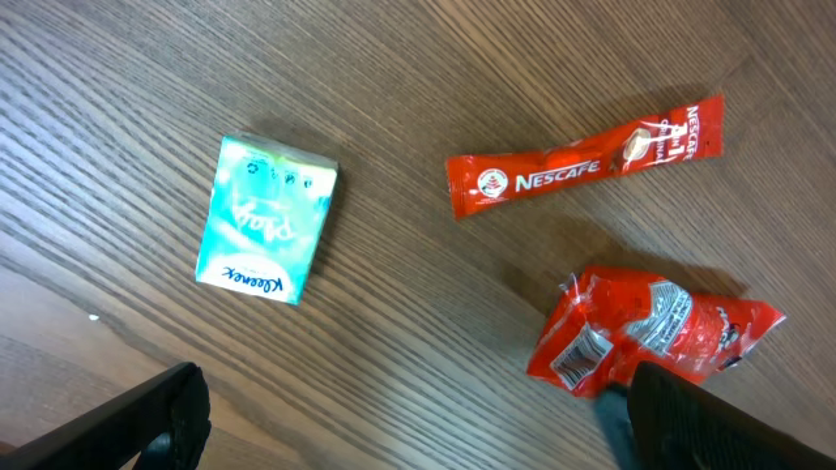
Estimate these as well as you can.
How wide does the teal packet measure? About 2.0in
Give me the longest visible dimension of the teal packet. About 2.9in
